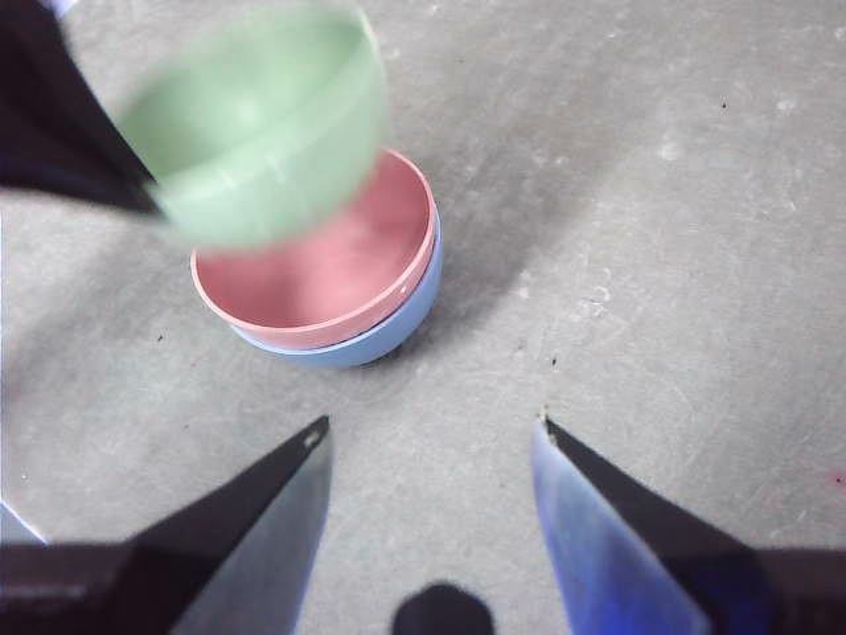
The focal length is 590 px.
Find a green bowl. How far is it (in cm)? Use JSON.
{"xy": [257, 132], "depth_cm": 32.8}
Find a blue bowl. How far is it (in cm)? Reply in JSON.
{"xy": [391, 331], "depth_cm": 33.7}
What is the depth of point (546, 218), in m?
0.433
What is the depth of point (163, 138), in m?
0.305
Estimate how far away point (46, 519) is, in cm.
40.7
